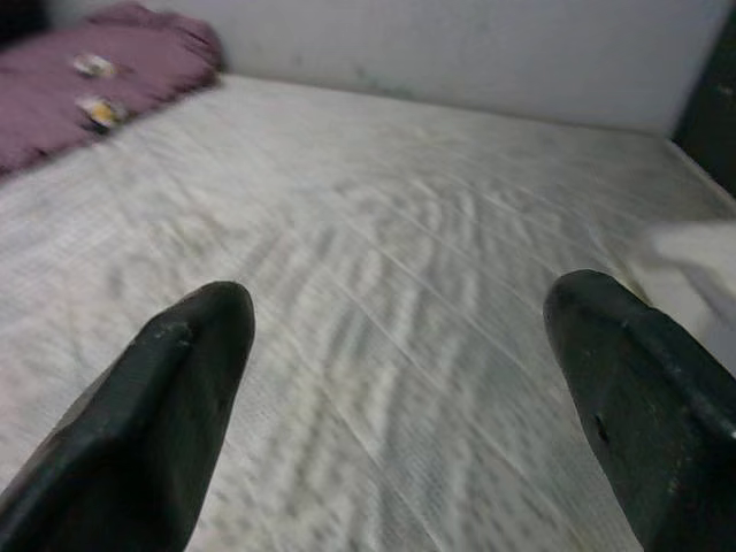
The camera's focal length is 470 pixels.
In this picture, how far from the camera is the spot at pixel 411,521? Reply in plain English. The depth at the spot at pixel 411,521 is 34.8 centimeters.
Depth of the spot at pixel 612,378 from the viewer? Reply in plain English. Measured from the camera, the spot at pixel 612,378 is 7.6 centimeters away.
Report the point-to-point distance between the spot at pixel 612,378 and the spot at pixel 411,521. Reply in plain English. distance from the spot at pixel 612,378 to the spot at pixel 411,521 is roughly 31.9 centimeters
